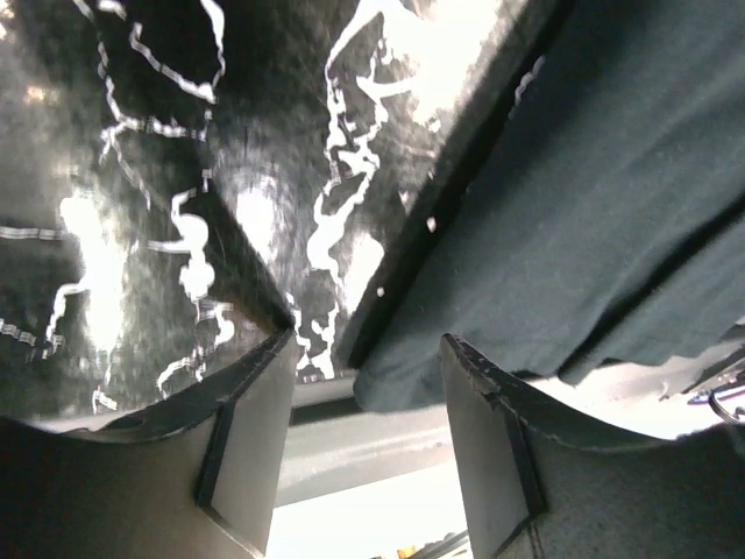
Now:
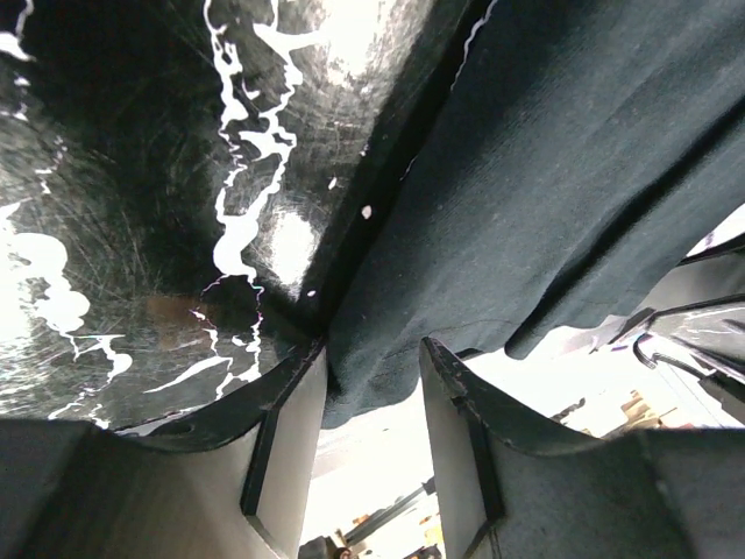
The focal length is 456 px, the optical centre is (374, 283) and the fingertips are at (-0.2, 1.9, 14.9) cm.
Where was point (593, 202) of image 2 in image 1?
[643, 230]
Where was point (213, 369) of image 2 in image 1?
[293, 349]
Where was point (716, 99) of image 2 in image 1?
out of view
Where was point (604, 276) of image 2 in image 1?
[665, 311]
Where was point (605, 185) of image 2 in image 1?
[656, 215]
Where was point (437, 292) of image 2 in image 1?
[491, 302]
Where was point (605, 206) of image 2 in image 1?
[657, 236]
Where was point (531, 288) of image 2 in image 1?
[583, 312]
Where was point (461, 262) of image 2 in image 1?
[514, 274]
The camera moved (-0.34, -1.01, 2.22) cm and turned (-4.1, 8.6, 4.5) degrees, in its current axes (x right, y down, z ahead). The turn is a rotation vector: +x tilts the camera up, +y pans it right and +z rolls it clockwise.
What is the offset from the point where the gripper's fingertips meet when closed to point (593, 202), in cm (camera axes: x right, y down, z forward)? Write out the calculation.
Match in image 1: (643, 230)
Lens distortion: small
Corrected for the turn = (643, 230) rotated by (4.1, -8.6, -4.5) degrees = (554, 184)
Disparity in x = 554 - 593 = -39 px
Pixels from centre = 554 - 374 = 180 px
Depth = (focal length * move right - pixels from centre * move ahead) / disparity = (456 * (-0.34) - 180 * 2.22) / (-39) = (-155.04 - 399.6) / (-39) = -554.64 / (-39) = 14.2 cm
Right of the camera = (x - centre x) * depth / focal length = (593 - 374) * 14.2 / 456 = 6.8 cm
Down from the camera = (y - centre y) * depth / focal length = (202 - 283) * 14.2 / 456 = -2.5 cm
Offset = (right, down, depth) - fingertips = (6.8, -2.5, 14.2) - (-0.2, 1.9, 14.9) = (7.0, -4.4, -0.7) cm
Between the fingers? no
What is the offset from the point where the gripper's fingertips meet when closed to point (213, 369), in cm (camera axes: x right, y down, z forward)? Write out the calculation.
Match in image 1: (293, 349)
Lens distortion: small
Corrected for the turn = (293, 349) rotated by (4.1, -8.6, -4.5) degrees = (225, 327)
Disparity in y = 327 - 369 = -42 px
Pixels from centre = 327 - 283 = 44 px
Depth = (focal length * move down - pixels from centre * move ahead) / disparity = (456 * (-1.01) - 44 * 2.22) / (-42) = (-460.56 - 97.68) / (-42) = -558.24 / (-42) = 13.3 cm
Right of the camera = (x - centre x) * depth / focal length = (213 - 374) * 13.3 / 456 = -4.7 cm
Down from the camera = (y - centre y) * depth / focal length = (369 - 283) * 13.3 / 456 = 2.5 cm
Offset = (right, down, depth) - fingertips = (-4.7, 2.5, 13.3) - (-0.2, 1.9, 14.9) = (-4.5, 0.6, -1.6) cm
Between the fingers? maybe
